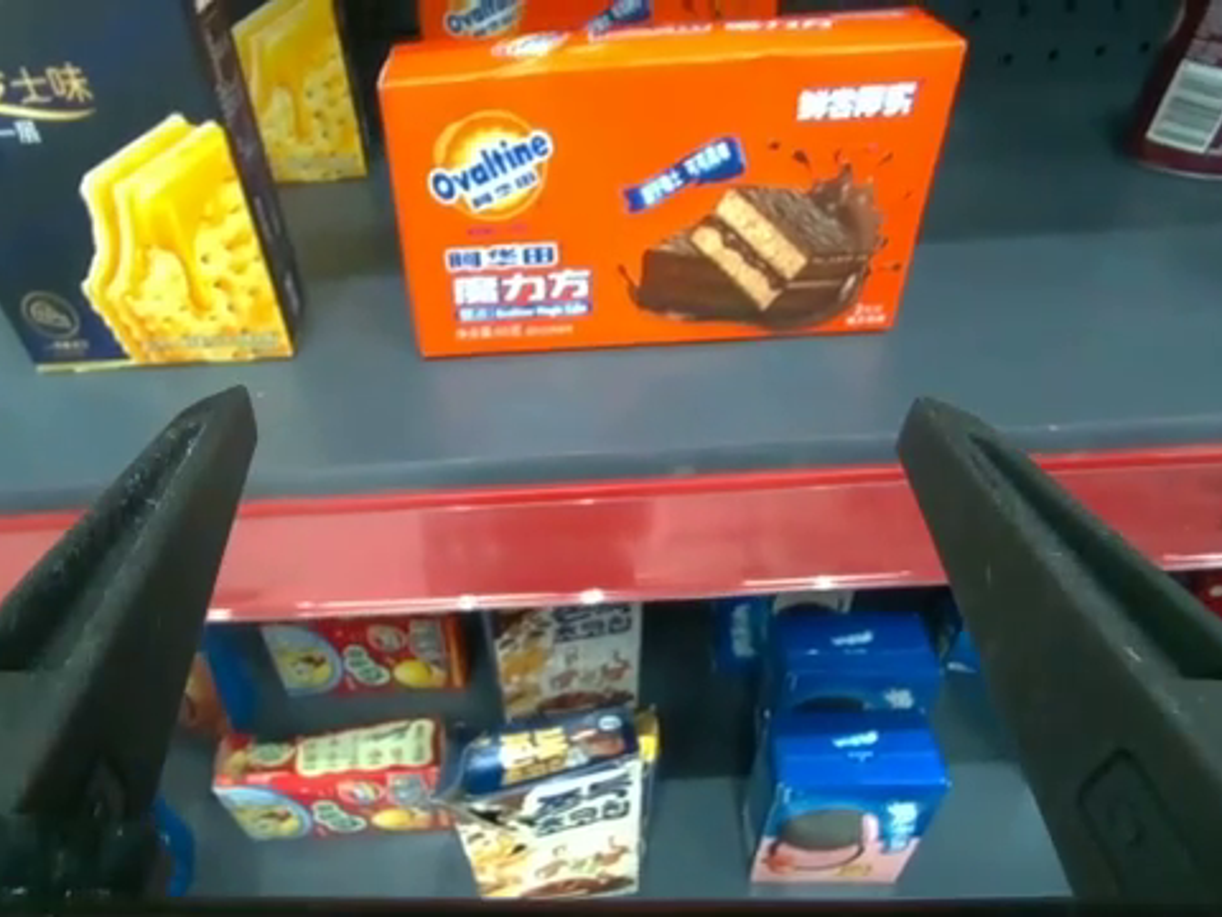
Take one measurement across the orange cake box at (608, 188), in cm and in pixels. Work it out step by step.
True span ~ 16.8 cm
Edges: (395, 202), (933, 167)
Apparent span = sqrt((933 - 395)**2 + (202 - 167)**2) = 539 px
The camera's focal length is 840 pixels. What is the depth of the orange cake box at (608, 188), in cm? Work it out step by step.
Depth = focal length * true span / apparent span = 840 * 16.8 / 539 = 26.2 cm
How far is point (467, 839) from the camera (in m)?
0.470
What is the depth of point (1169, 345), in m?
0.281
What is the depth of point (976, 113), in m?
0.443
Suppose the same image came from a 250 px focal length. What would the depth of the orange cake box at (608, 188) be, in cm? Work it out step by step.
Depth = focal length * true span / apparent span = 250 * 16.8 / 539 = 7.8 cm
